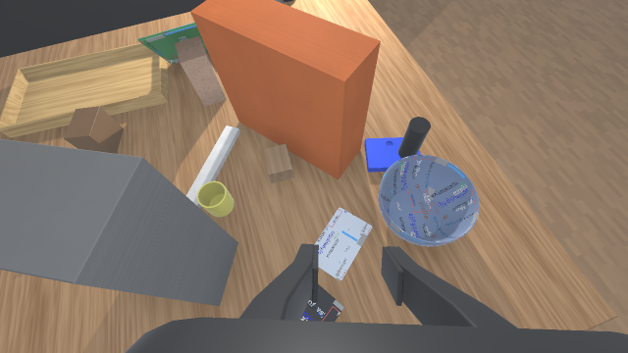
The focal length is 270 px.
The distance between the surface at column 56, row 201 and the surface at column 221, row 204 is 20.1 centimetres.
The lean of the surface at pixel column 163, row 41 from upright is 44 degrees.
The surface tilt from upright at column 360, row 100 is 0 degrees.
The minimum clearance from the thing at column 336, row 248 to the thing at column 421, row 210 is 2.3 centimetres.
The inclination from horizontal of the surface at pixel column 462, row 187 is 82 degrees.
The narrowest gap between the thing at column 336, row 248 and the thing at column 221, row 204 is 12.8 centimetres.
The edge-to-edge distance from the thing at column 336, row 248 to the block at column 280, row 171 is 8.2 centimetres.
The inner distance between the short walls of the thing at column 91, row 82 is 27.0 centimetres.
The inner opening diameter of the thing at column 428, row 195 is 11.3 centimetres.
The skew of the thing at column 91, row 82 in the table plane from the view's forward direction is 80 degrees.
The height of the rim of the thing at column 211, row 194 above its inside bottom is 3.6 centimetres.
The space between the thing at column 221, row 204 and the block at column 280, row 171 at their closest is 6.0 centimetres.
